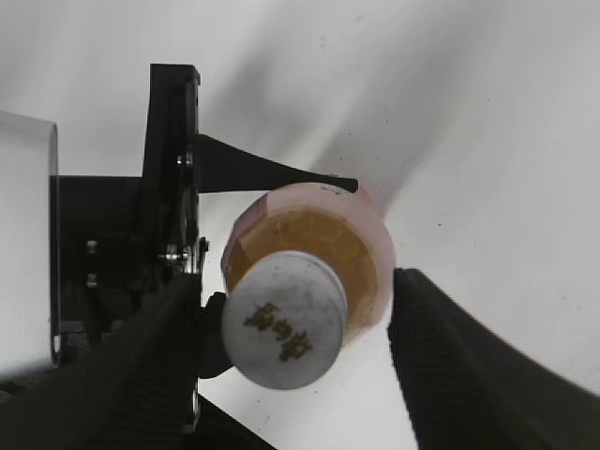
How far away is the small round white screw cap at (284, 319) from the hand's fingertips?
0.018 m

